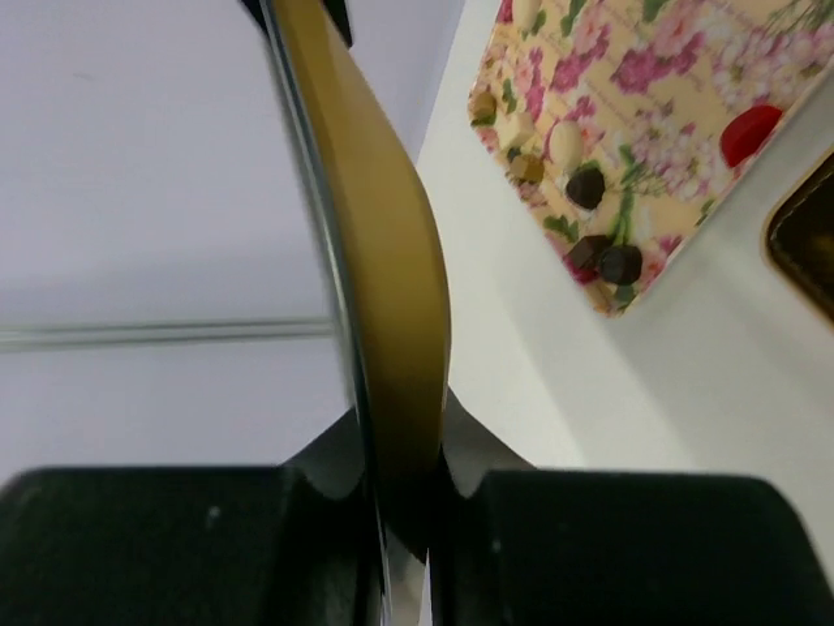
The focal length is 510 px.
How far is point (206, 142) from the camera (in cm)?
60.7
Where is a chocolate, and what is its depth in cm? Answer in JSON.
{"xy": [620, 261], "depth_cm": 33.2}
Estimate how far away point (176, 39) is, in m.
0.52
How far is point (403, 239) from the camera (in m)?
0.07
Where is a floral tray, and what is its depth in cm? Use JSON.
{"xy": [653, 77], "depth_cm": 31.6}
